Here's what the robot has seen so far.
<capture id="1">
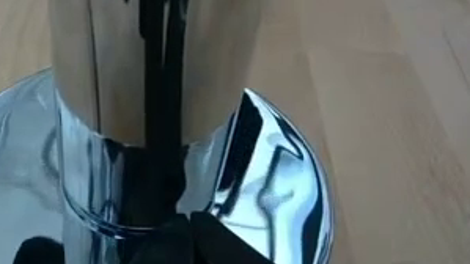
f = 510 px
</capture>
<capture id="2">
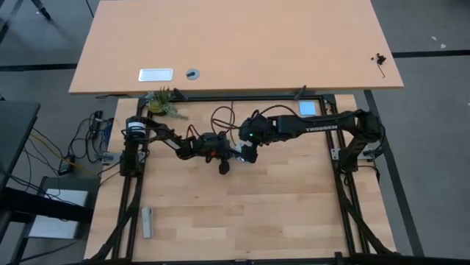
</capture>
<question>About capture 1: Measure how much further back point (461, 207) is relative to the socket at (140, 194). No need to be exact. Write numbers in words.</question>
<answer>Sixty-one millimetres.</answer>
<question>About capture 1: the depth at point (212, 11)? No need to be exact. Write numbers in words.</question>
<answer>Eighty millimetres.</answer>
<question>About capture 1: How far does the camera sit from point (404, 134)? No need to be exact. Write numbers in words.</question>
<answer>One hundred eighty-two millimetres.</answer>
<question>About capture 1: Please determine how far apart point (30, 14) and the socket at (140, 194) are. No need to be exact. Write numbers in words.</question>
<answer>One hundred thirty millimetres.</answer>
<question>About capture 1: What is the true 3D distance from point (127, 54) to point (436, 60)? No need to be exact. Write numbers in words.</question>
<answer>One hundred sixty-nine millimetres.</answer>
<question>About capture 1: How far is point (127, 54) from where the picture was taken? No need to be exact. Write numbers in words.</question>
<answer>Eighty-two millimetres.</answer>
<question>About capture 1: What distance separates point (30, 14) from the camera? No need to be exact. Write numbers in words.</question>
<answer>One hundred ninety-seven millimetres.</answer>
